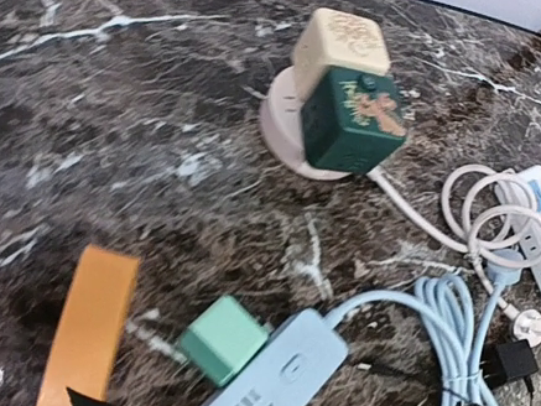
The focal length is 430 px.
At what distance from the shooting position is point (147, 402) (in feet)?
0.783

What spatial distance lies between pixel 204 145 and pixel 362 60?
13.5 centimetres

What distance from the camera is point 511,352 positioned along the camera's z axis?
311mm

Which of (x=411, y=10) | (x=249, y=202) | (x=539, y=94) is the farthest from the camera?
(x=539, y=94)

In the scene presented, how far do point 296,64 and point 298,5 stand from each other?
143 millimetres

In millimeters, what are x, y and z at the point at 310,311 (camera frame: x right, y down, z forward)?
(26, 70, 270)

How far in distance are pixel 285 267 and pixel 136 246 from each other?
10.7 cm

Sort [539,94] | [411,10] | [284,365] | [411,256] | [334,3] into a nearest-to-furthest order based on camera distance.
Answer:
[284,365]
[411,256]
[334,3]
[411,10]
[539,94]

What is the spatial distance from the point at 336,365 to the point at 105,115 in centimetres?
24.6

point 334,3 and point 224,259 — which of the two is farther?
point 334,3

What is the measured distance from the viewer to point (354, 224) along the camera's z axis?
1.119 feet

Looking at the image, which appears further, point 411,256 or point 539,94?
point 539,94

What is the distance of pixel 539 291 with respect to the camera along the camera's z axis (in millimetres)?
388

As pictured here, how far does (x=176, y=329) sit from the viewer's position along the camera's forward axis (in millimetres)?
264

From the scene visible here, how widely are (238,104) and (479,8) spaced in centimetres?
51.9

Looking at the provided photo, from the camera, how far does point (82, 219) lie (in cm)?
27.1

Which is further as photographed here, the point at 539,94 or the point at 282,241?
the point at 539,94

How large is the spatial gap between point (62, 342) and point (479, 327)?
29.8 cm

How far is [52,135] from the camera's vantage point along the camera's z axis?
286 millimetres

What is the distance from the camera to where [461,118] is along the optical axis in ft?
1.475

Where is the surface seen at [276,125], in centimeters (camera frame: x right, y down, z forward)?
(0.5, -5.9, 32.2)

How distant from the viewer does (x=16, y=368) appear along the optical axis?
219 mm

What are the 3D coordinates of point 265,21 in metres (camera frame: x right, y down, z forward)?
(-0.006, -0.183, 0.404)
